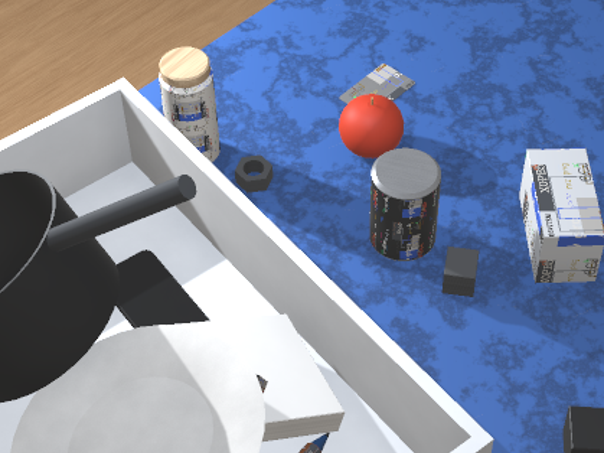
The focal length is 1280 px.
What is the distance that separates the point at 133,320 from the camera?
1.354m

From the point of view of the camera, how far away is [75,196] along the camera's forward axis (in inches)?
58.35

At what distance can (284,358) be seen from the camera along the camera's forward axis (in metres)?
1.260

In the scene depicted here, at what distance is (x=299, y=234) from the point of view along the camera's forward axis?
4.731 ft

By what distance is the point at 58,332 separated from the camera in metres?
1.181

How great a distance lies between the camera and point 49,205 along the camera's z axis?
4.209ft

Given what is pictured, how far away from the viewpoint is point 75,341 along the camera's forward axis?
1.196 metres

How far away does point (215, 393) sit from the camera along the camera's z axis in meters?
1.164

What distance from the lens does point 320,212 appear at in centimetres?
146.3

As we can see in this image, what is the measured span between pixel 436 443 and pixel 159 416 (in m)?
0.258

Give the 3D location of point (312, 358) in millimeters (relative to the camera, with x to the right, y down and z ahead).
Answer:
(10, 131, 1271)

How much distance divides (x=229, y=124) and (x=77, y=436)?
51.1cm

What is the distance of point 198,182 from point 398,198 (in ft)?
0.708

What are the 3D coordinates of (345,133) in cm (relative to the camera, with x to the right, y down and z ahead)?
(5.0, -10.8, 148.3)

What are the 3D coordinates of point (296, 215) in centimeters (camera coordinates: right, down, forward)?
(-0.7, -1.2, 146.0)
